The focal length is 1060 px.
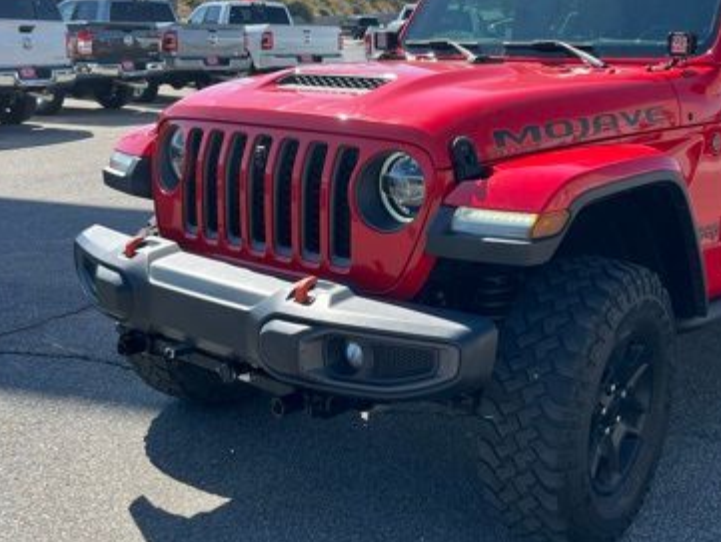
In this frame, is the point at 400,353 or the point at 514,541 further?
the point at 514,541

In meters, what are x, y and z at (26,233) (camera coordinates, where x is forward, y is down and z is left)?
(7.86, -0.28, 2.41)

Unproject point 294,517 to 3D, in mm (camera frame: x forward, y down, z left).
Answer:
(3538, 806, 214)

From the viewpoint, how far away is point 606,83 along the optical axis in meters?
3.49

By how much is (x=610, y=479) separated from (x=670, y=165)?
1012 mm

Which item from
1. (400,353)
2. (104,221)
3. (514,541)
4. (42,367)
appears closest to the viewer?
(400,353)

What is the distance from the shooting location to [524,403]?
2.94 meters

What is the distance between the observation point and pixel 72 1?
62.1ft

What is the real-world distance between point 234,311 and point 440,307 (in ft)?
1.97

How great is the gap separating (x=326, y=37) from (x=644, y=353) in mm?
18440

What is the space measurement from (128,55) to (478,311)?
15.5 m

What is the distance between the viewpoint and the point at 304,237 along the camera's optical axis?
10.6 ft

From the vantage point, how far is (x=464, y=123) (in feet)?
10.1

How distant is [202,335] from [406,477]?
1.05m

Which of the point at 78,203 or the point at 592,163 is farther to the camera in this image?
the point at 78,203

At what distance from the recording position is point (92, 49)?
17.3m

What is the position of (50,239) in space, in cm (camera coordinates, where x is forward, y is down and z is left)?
(765, -23, 218)

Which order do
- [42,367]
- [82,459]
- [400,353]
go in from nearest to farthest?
[400,353], [82,459], [42,367]

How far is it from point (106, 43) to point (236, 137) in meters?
14.8

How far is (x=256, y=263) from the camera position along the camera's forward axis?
3.38 meters

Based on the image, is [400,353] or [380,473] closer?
[400,353]

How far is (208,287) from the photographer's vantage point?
3.16 metres

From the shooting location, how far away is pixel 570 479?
2.99 metres
